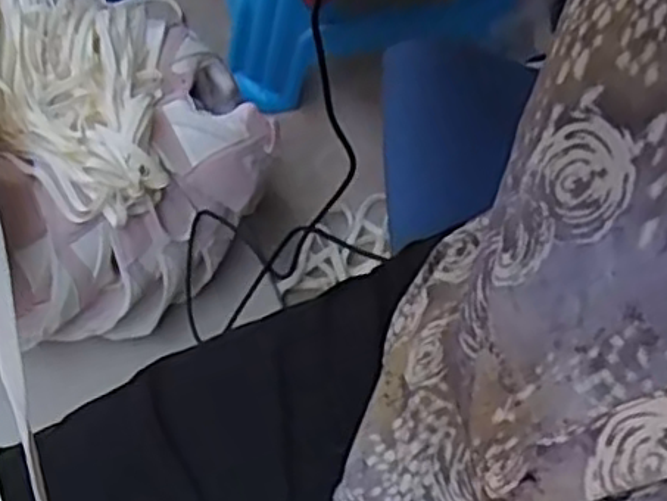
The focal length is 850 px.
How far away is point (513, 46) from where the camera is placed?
35.84 inches

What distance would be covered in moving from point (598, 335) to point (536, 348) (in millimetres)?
22

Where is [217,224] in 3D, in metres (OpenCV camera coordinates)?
(-0.099, -0.022, 0.712)

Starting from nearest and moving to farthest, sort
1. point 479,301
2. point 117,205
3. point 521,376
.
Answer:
point 521,376 < point 479,301 < point 117,205

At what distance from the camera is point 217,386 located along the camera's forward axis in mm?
393

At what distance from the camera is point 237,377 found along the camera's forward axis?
0.40 metres

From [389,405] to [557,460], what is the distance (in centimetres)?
12.9

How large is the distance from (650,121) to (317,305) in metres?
0.22

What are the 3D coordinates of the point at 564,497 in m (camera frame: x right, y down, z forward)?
(0.061, 0.066, 0.237)

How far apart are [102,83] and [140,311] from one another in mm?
201

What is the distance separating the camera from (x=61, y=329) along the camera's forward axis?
709mm

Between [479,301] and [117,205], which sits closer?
[479,301]

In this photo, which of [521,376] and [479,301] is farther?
[479,301]

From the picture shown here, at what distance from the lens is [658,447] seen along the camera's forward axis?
0.747 feet

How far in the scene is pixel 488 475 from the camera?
26.6 centimetres

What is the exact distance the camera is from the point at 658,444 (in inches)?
8.97

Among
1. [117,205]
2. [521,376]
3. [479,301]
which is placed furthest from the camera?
[117,205]

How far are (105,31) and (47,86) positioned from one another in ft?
0.26

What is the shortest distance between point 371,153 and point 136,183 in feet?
1.20

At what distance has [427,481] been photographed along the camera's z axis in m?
0.33

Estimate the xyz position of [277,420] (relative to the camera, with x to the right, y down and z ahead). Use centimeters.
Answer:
(-2.6, 7.9, 39.0)

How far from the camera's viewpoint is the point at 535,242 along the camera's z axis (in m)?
0.27
